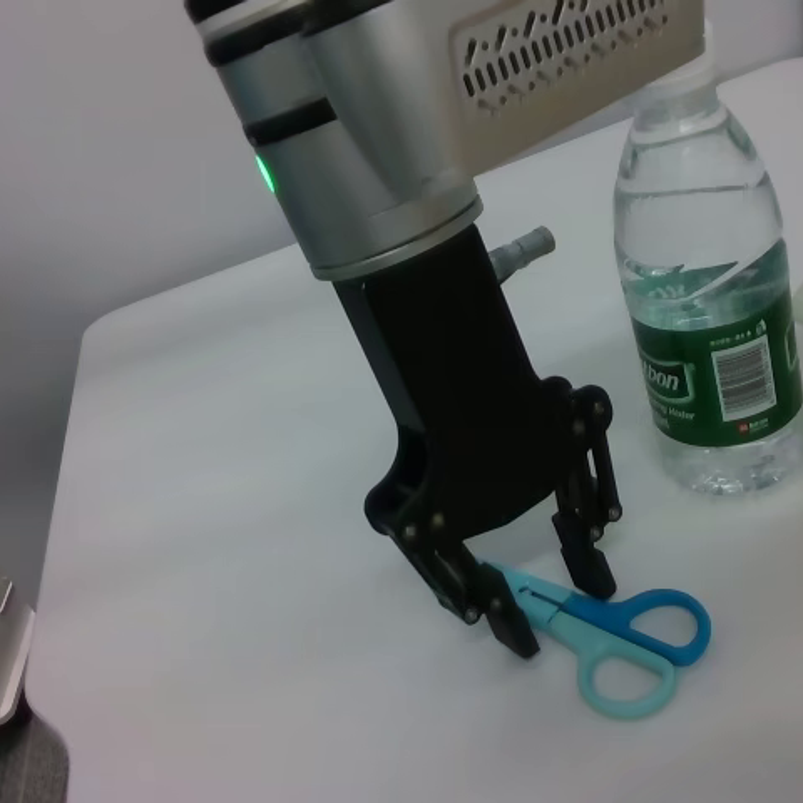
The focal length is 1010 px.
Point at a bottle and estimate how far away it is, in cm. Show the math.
Location: (700, 225)
Opposite edges: (619, 273), (785, 251)
Span in the image = √((785 − 619)² + (273 − 251)²) = 167 px
True span ≈ 5.8 cm
Depth = focal length × true span ÷ span in the image = 1010 × 5.8 ÷ 167 = 35.1 cm
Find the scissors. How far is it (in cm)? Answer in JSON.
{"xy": [596, 628], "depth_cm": 35.5}
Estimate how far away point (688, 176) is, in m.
0.341
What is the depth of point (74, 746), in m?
0.385
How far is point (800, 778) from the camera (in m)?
0.295
